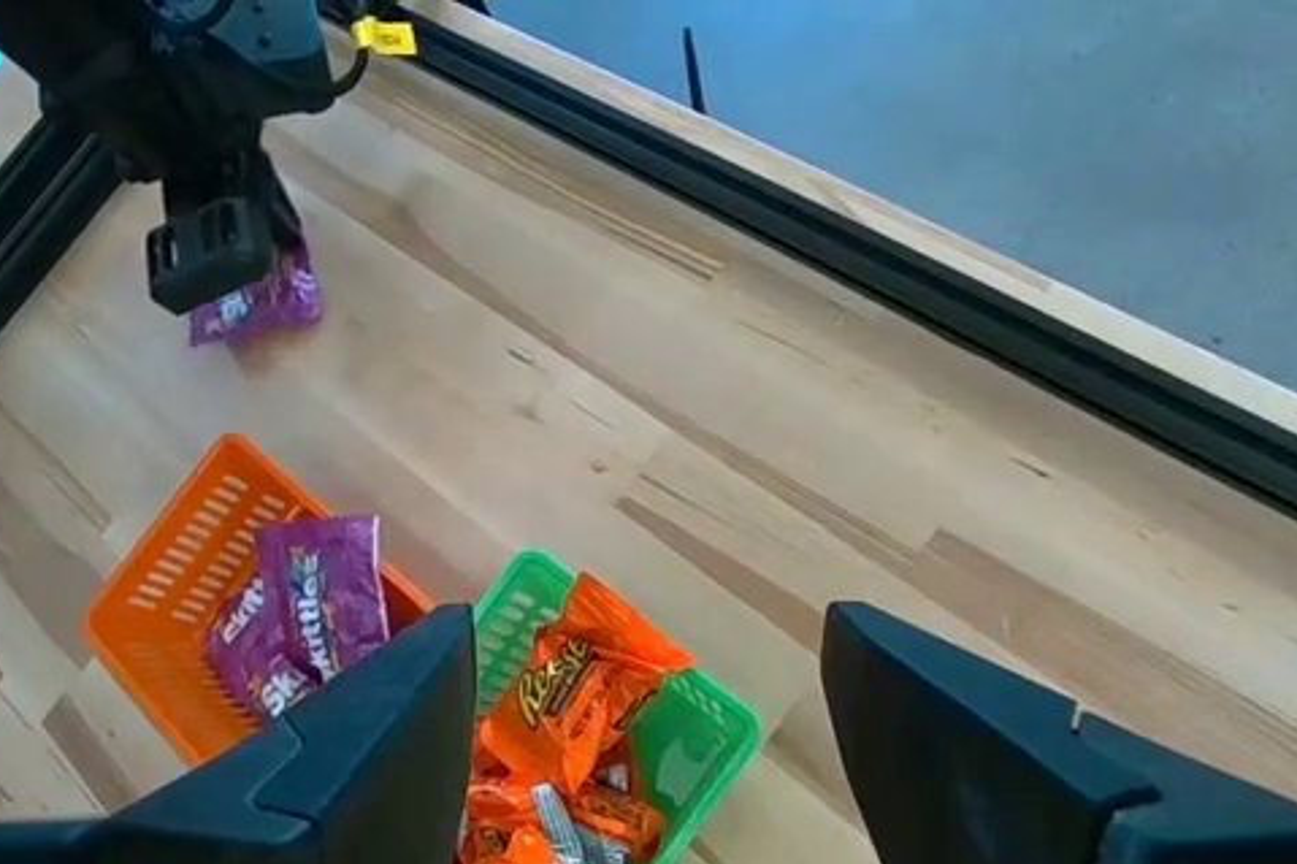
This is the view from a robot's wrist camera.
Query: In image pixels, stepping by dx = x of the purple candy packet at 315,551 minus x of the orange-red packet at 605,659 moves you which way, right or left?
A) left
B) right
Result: A)
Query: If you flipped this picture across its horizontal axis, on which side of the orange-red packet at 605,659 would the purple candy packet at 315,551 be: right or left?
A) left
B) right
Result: A)
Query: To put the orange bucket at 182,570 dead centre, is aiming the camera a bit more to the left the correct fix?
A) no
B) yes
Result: B)
